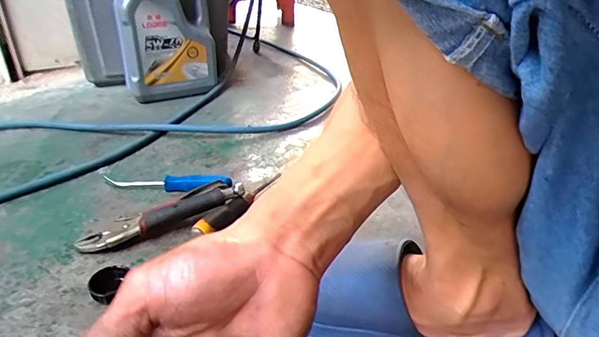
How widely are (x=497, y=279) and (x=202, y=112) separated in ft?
2.384

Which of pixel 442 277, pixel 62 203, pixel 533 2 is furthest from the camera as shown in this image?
pixel 62 203

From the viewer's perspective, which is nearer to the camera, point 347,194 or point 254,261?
point 254,261

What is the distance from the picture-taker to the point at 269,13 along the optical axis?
1.973 m

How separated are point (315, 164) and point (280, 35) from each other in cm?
156.3

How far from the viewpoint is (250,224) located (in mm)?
250

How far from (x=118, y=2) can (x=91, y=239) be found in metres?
0.531

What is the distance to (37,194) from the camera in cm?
63.1

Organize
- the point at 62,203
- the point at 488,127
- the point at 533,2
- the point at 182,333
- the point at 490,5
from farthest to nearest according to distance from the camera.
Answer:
the point at 62,203 > the point at 182,333 > the point at 488,127 > the point at 490,5 > the point at 533,2

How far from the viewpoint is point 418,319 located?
384 mm

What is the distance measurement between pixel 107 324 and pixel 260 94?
900 millimetres

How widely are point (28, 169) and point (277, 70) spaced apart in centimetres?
72.3

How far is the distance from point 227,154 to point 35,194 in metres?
0.300

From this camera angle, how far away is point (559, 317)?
1.019 ft

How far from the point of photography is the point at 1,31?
0.900 meters

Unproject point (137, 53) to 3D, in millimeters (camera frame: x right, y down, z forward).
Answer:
(-343, -245, 917)

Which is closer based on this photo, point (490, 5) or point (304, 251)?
point (490, 5)

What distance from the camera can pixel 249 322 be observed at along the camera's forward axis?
8.84 inches

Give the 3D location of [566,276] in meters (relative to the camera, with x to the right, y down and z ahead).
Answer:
(0.172, 0.070, 0.278)

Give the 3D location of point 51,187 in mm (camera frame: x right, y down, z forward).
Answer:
(-372, 28, 649)

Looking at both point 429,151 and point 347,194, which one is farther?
point 347,194

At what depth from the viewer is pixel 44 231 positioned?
0.556 meters

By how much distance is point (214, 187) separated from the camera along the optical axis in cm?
61.7
